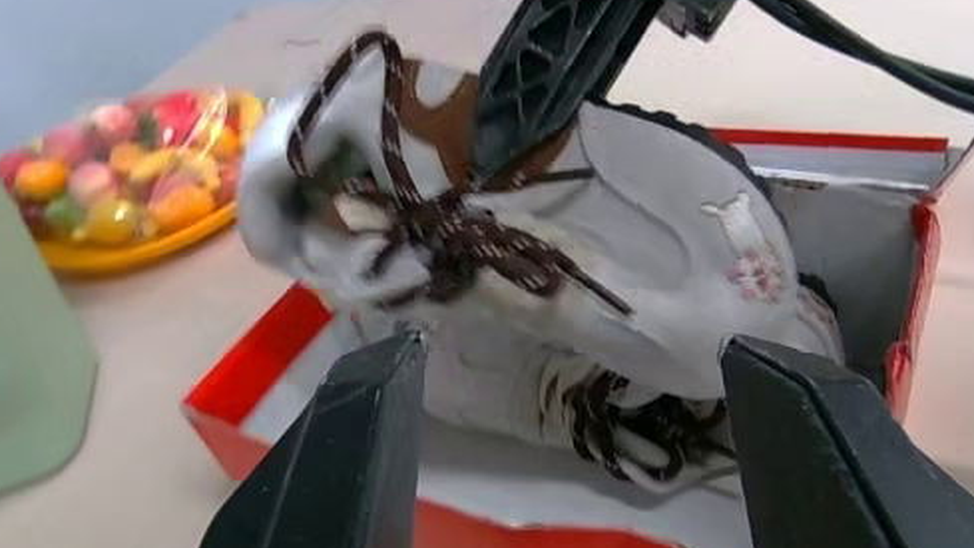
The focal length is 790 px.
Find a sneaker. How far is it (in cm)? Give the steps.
Location: (632, 246)
Edges: (522, 332), (588, 105)
Size in the image = sqrt((588 - 522)^2 + (332 - 105)^2) = 236 px
True size ≈ 5.9 cm
Distance from the camera = focal length * true size / size in the image = 790 * 5.9 / 236 = 19.8 cm
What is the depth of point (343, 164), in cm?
19.5
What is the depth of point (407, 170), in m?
0.194
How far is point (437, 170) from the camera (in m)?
0.195
